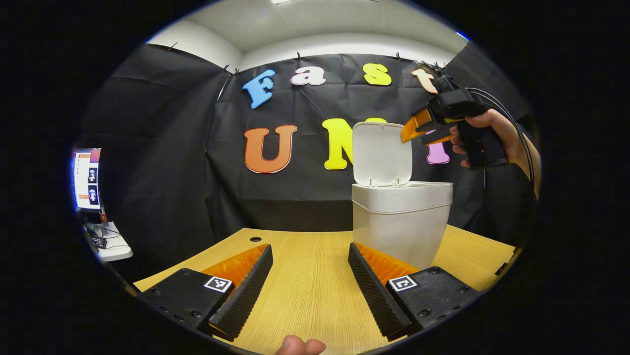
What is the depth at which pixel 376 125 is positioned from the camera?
0.379 meters

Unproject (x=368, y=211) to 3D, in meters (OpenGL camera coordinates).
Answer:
(0.092, -0.058, -0.247)

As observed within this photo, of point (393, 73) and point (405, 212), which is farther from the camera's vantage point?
point (393, 73)

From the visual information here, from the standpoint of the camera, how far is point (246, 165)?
0.770 m

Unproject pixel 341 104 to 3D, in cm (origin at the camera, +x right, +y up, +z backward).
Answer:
(15.3, 46.3, -73.9)

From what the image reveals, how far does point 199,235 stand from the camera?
632 millimetres

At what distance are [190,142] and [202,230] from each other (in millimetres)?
541

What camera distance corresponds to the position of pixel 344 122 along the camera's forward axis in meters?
0.726

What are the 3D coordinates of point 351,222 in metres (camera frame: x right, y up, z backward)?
(0.180, -0.221, -0.704)

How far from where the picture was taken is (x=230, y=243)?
1.629ft

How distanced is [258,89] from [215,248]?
974 mm

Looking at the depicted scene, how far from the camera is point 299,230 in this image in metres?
0.730

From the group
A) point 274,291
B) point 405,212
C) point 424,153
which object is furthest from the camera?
point 424,153

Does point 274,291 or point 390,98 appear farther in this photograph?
point 390,98

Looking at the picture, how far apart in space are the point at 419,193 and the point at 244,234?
0.657 m

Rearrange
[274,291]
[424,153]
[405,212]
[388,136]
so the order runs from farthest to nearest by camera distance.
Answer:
[424,153], [388,136], [274,291], [405,212]

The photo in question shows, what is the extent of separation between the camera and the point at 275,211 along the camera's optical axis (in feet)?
2.412

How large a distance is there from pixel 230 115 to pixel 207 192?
524 millimetres

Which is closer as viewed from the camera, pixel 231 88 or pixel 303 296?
pixel 303 296

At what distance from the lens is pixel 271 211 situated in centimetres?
73.7

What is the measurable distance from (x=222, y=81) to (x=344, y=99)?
87.7cm

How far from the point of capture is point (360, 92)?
727 millimetres

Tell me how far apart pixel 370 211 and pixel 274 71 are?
1.069 meters
